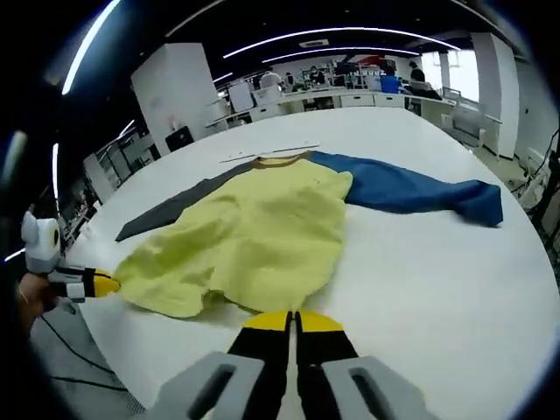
Question: closer one? pixel (387, 196) / pixel (145, 136)
Answer: Pixel (387, 196)

Question: Pixel (391, 303) is how far from the camera? No need to be exact.
Answer: 13cm

Question: how about pixel (318, 276), is it farther than 40cm from the camera
True or false?
Answer: False

Question: From where this photo was taken, how far away is pixel (188, 100)? No need to be exact.
Answer: 192cm

Question: Depth comparison between pixel (355, 231) and pixel (258, 280): which is farther?
Answer: Pixel (355, 231)

